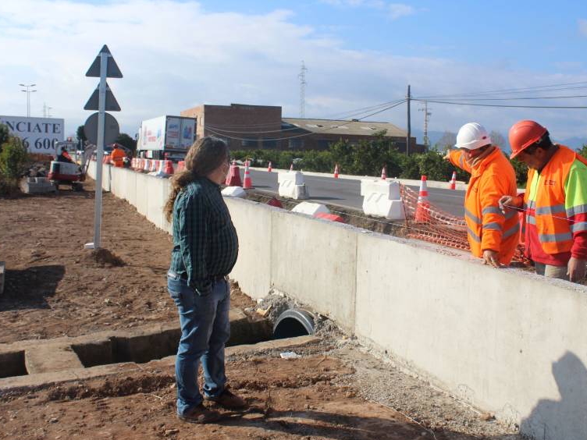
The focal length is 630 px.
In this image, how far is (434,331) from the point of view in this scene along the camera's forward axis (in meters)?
4.43

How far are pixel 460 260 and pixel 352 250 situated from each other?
150cm

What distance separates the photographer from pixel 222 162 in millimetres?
3805

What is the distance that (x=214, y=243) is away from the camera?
12.1ft

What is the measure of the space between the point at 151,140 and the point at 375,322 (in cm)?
4270

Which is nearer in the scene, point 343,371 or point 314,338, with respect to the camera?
point 343,371

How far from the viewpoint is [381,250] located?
5.11m

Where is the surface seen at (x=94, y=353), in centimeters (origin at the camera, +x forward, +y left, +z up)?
(582, 184, -123)

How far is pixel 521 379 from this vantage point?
143 inches

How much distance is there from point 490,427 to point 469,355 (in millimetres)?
477

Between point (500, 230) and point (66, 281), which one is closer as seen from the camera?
point (500, 230)

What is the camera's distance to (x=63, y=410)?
4.09 metres

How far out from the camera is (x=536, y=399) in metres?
3.53

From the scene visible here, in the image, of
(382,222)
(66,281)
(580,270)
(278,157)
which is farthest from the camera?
(278,157)

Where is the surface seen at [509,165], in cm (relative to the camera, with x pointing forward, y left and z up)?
(429, -147, 37)

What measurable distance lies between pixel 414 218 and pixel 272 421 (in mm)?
7501

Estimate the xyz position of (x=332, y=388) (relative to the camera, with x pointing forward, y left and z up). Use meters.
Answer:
(4.45, -0.27, -1.20)

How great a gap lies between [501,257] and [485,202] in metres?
0.40

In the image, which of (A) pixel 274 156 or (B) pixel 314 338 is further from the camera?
(A) pixel 274 156

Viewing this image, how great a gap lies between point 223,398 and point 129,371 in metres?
1.13

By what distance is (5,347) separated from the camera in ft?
18.4

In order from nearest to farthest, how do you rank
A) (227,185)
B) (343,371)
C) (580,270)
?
(580,270) < (343,371) < (227,185)

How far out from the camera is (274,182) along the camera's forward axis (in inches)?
1128
